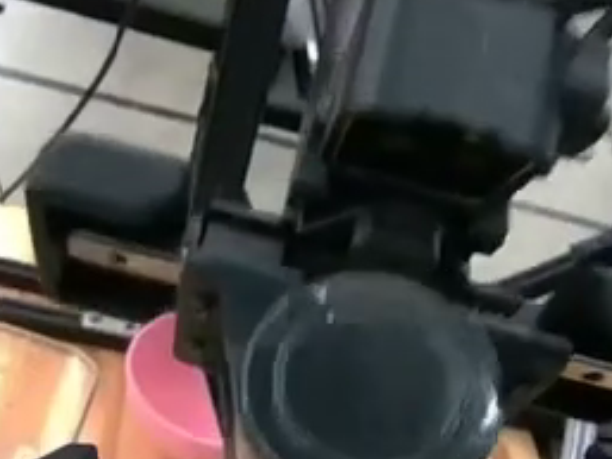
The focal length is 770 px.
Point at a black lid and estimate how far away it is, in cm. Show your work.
Location: (367, 391)
Endpoints: (239, 392), (496, 392)
Apparent size = 496 − 239 = 257 px
Actual size ≈ 4.2 cm
Distance from the camera = focal length × actual size / apparent size = 770 × 4.2 / 257 = 12.6 cm
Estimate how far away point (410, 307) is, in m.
0.131
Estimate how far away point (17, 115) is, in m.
2.512
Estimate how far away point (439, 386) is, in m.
0.126
